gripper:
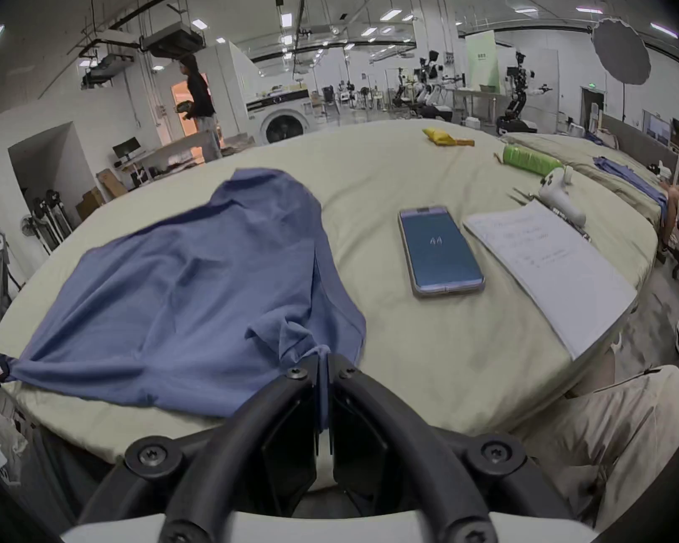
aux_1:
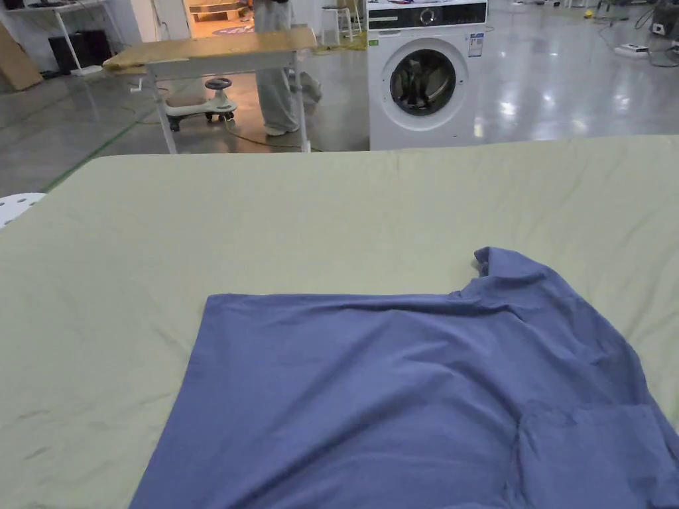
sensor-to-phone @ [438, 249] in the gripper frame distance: 9.9 in
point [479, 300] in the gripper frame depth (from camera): 7.8 in
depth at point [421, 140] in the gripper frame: 24.9 in
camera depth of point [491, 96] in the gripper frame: 129.1 in
